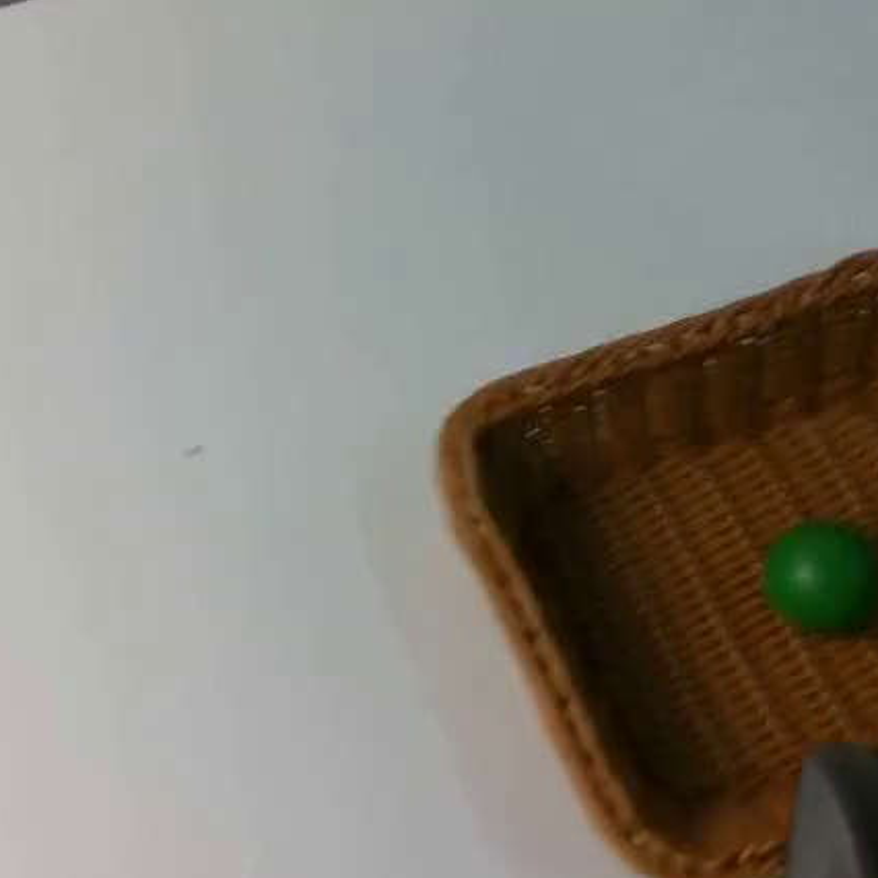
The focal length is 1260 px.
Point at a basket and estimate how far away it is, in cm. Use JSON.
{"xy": [571, 633], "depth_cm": 49.0}
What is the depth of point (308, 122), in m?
0.606
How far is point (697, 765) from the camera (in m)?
0.474
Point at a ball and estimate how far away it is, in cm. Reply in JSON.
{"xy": [823, 576], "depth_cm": 47.2}
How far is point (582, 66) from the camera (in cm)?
62.1
